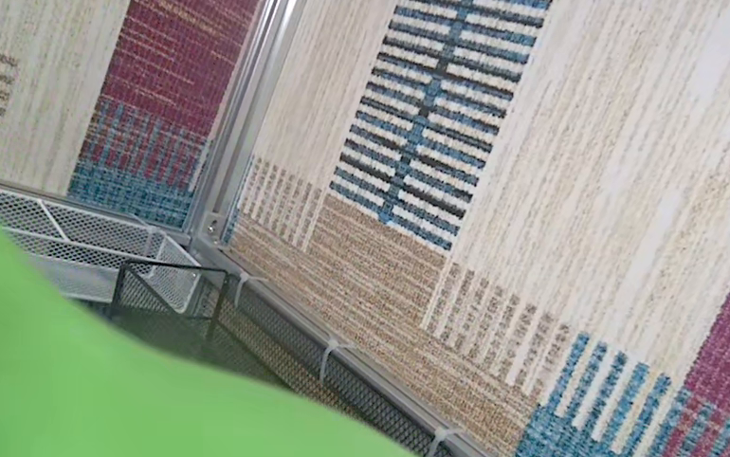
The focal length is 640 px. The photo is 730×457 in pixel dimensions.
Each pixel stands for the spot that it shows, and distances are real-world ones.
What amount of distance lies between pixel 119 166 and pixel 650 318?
0.52 meters

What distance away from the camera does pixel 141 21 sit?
0.63 m

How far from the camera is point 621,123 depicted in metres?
0.47

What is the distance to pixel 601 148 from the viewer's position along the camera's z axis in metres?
0.48

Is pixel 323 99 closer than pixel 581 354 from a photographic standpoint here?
No

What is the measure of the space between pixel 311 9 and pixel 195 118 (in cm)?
16.5

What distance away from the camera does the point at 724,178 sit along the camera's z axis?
0.42 meters

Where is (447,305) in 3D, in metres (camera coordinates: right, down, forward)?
(0.069, 0.064, 0.542)

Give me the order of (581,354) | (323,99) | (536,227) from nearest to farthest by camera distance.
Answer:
(581,354), (536,227), (323,99)

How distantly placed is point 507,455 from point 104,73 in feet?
1.61

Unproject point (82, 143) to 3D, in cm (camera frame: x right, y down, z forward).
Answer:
(-27.7, -7.5, 62.9)

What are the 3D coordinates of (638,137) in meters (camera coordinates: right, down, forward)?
(0.190, -0.057, 0.464)

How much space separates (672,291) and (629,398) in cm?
7.4

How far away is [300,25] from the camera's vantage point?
0.71 metres

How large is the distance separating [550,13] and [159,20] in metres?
0.37

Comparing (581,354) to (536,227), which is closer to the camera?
(581,354)

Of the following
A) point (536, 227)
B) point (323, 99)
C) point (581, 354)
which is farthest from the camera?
point (323, 99)

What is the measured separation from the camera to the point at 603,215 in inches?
18.55

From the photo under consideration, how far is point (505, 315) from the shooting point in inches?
20.01

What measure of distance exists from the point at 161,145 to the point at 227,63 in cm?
11.0

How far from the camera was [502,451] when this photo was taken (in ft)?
1.62

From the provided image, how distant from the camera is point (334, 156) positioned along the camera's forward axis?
0.65 meters
